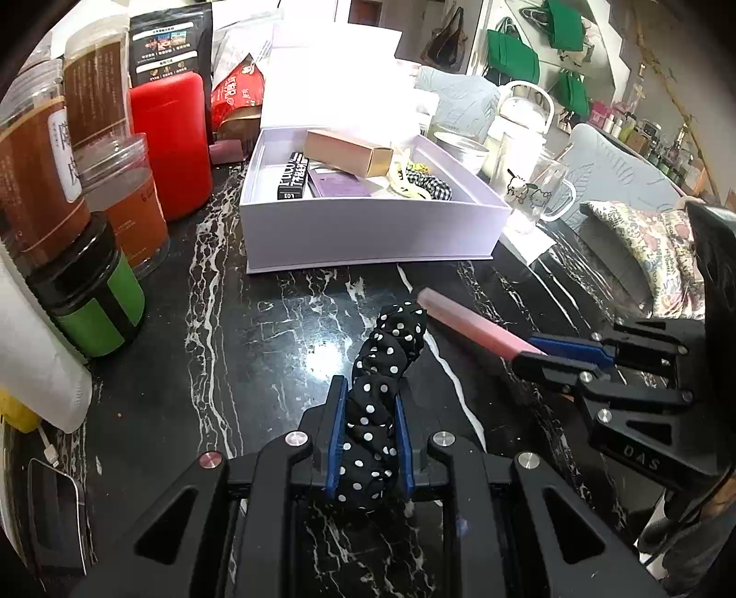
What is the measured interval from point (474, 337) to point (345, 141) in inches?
9.44

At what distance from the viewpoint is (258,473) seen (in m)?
0.062

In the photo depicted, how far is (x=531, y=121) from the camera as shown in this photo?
1.005ft

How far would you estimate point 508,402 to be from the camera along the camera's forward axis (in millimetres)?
157

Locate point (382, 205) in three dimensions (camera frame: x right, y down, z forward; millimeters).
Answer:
(11, -72, 184)

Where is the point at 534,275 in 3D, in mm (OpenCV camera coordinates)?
(171, -36, 250)

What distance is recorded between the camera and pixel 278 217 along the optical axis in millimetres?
170

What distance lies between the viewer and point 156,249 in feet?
0.601

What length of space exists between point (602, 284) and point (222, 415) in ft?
1.379

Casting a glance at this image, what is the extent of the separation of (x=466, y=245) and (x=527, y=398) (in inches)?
5.39

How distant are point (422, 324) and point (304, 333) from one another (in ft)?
0.250

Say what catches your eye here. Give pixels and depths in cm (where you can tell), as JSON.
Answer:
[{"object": "black polka-dot scrunchie", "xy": [384, 364], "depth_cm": 11.5}, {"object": "red canister", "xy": [173, 143], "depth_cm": 17.8}, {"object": "pink case", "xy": [469, 324], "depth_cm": 16.9}, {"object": "green-labelled jar", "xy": [99, 299]}, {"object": "phone", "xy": [55, 520]}, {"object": "black marble table", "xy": [258, 341], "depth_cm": 16.4}]

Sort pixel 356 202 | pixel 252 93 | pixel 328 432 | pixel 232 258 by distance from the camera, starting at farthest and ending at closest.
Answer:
pixel 252 93 → pixel 232 258 → pixel 356 202 → pixel 328 432

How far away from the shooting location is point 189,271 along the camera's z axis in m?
0.192

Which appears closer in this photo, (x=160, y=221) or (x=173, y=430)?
(x=173, y=430)

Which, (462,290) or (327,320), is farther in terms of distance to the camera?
(462,290)

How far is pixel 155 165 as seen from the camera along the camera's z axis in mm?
177

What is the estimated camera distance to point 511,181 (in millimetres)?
250
